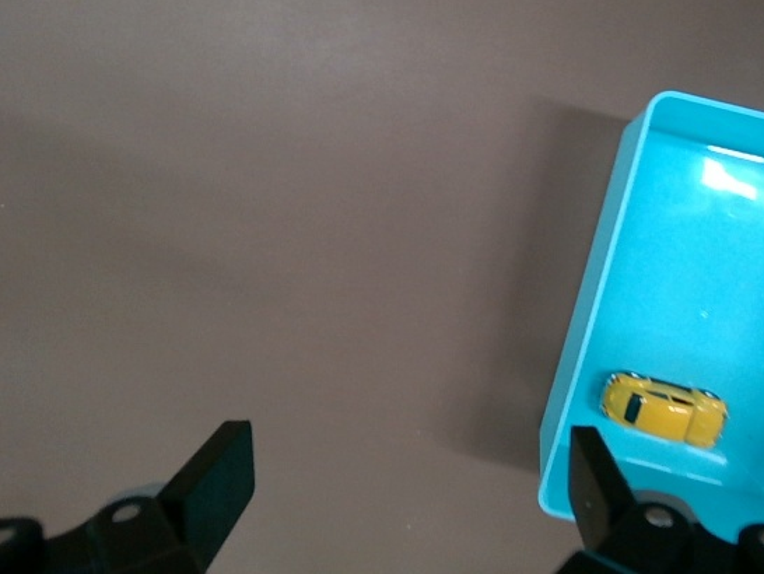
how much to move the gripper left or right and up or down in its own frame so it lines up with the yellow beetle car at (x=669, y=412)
right: 19.8 centimetres, down: 11.9 centimetres
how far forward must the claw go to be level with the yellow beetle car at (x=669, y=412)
27.9 centimetres
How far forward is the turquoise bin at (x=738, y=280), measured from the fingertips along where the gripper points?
30.5 centimetres
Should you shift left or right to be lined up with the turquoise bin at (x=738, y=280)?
right
